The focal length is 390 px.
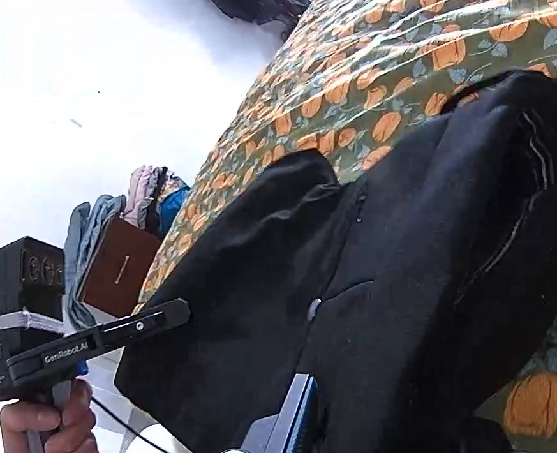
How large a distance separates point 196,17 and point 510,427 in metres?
2.818

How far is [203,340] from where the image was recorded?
27.4 centimetres

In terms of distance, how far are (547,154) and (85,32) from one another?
259.2cm

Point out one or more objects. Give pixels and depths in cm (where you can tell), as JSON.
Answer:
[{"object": "pants", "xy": [432, 261]}, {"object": "brown box", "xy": [115, 274], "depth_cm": 165.5}]

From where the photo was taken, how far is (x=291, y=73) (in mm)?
824

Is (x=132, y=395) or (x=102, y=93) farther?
(x=102, y=93)

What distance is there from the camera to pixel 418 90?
39.7cm

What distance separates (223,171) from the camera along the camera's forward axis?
80.8 cm

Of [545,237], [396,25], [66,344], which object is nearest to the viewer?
[545,237]

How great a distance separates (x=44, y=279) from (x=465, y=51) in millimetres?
446

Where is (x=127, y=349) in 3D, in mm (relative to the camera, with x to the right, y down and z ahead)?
(-120, 88, 276)

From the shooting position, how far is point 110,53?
2.091 metres

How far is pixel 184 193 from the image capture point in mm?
1963

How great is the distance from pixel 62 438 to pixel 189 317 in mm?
142

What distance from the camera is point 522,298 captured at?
0.100 metres

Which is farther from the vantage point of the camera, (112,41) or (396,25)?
(112,41)

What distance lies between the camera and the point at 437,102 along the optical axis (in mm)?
372

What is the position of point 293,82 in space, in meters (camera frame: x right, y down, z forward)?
(0.018, -0.301, 0.785)
